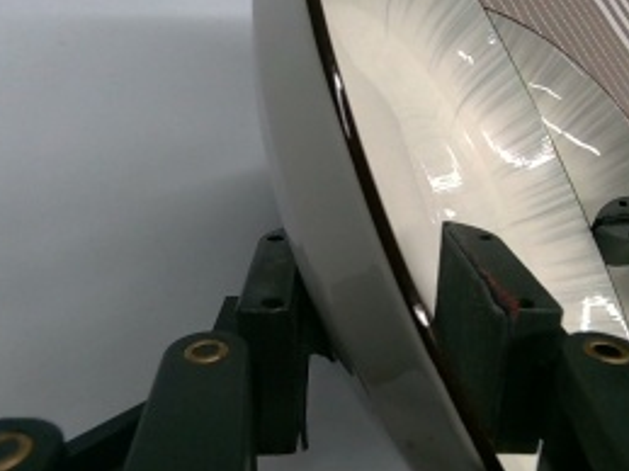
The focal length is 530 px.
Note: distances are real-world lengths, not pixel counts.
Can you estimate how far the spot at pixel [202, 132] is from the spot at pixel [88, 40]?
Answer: approx 4.6 centimeters
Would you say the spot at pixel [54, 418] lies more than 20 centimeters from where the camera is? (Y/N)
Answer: N.
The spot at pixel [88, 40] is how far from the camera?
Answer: 16.9 centimeters from the camera.
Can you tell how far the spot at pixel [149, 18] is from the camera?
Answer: I'd estimate 18.5 centimeters.
